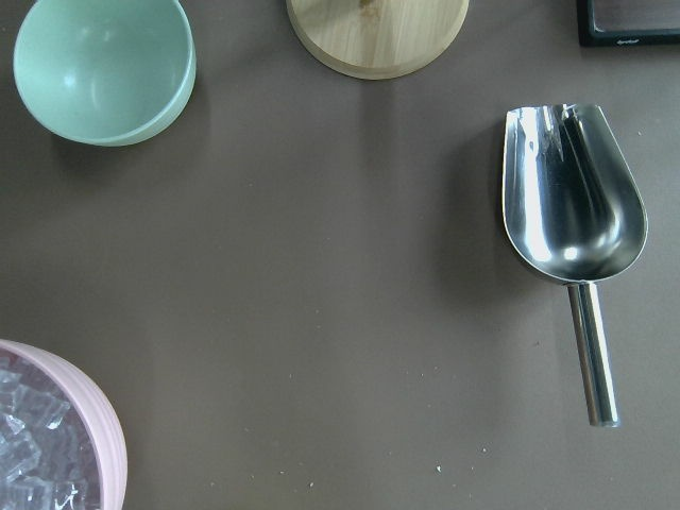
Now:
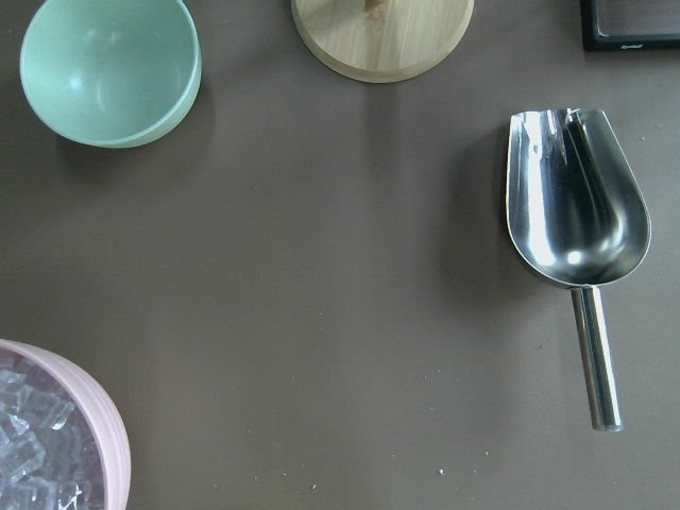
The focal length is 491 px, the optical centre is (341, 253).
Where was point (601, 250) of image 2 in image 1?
[598, 245]
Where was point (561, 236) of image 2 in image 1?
[557, 232]
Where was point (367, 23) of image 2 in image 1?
[362, 20]
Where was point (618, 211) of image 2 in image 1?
[615, 207]
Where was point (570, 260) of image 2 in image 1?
[566, 256]
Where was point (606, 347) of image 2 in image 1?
[603, 343]
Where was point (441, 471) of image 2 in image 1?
[438, 468]
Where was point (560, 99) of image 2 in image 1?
[556, 95]
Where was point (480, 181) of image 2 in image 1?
[477, 177]
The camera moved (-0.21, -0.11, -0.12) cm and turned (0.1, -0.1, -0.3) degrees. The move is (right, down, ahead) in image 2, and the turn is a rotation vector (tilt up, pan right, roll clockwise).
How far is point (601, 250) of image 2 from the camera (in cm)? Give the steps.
In image 1: (598, 245)
Lens distortion: small
With the camera's turn undone = (598, 245) rotated by (-0.1, 0.1, 0.3) degrees = (599, 247)
Disparity in y = 247 - 250 = -3 px, too small to triangulate
Estimated depth ~ 34.7 cm
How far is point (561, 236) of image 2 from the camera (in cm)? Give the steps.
In image 1: (557, 232)
Lens distortion: small
With the camera's turn undone = (557, 232) rotated by (-0.1, 0.1, 0.3) degrees = (558, 234)
Disparity in x = 558 - 561 = -3 px, too small to triangulate
Estimated depth ~ 35.8 cm
